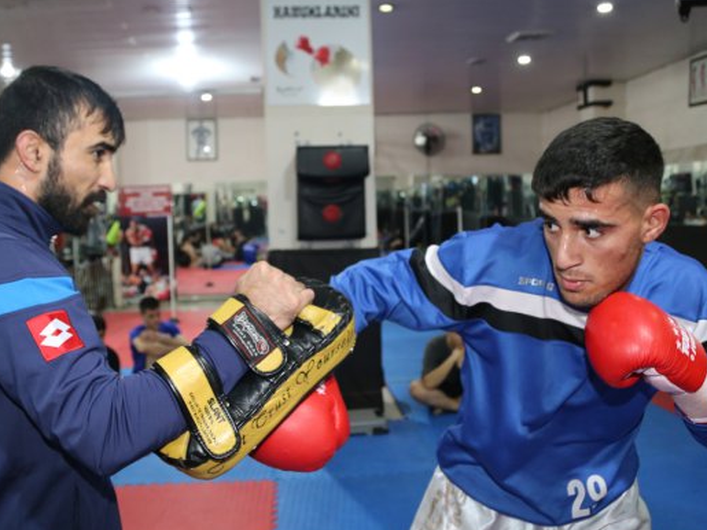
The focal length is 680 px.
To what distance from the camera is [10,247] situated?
1.13 m

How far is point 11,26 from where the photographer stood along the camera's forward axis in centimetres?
668

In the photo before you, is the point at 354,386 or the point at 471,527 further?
the point at 354,386

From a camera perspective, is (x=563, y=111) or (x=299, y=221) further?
(x=563, y=111)

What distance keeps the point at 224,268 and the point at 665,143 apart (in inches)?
322

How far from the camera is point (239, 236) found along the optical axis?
1404cm

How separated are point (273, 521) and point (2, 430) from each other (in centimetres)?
234

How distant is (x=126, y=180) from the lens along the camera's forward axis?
13.5 meters

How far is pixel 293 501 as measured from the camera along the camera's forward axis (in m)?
3.52

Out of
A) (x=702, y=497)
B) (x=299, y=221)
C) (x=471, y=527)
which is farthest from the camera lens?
(x=299, y=221)

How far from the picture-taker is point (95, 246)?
9929mm

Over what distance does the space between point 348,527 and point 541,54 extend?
24.6 feet

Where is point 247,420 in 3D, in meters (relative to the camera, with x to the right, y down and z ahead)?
(-0.19, 0.28, 1.20)

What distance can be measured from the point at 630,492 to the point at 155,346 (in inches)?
160

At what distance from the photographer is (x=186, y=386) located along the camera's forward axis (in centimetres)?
111

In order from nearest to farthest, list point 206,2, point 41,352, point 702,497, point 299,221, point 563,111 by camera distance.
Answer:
1. point 41,352
2. point 702,497
3. point 299,221
4. point 206,2
5. point 563,111

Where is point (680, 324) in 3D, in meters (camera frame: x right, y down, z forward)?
(0.74, 0.14, 1.56)

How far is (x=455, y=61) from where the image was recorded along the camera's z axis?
9.36 meters

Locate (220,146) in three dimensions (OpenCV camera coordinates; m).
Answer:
(-2.70, -2.40, 13.64)

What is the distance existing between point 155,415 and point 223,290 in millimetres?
10136

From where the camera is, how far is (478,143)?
47.5ft

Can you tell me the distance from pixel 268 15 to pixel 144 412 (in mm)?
4163

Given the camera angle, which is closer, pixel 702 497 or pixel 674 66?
pixel 702 497
